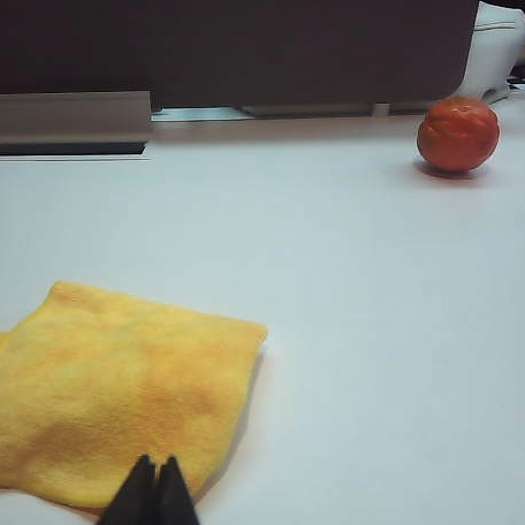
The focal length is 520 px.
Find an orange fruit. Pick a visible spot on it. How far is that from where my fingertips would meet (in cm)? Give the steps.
Where the fingertips would meet: pixel (159, 478), depth ≈ 9.6 cm
Orange fruit: pixel (458, 129), depth ≈ 51.5 cm
Ahead = object depth - fingertip depth = 51.5 - 9.6 = 41.9 cm
Right of the fingertips ≈ 25.4 cm
Down from the fingertips ≈ -17.9 cm
Distance = sqrt(ahead^2 + right^2 + down^2) = sqrt(41.9^2 + 25.4^2 + (-17.9)^2) = 52.2 cm
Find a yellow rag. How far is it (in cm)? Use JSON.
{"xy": [105, 379], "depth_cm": 27.3}
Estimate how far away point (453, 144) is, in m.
0.522
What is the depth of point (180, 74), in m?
0.716
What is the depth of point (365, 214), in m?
0.486
